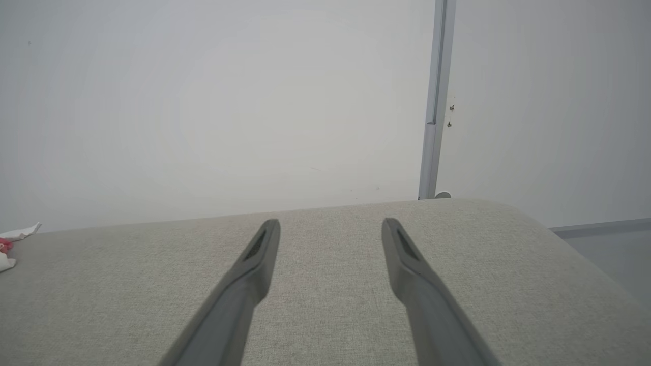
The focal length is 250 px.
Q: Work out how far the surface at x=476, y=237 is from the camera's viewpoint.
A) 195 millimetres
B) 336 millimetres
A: B) 336 millimetres
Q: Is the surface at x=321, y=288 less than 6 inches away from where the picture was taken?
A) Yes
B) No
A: B) No
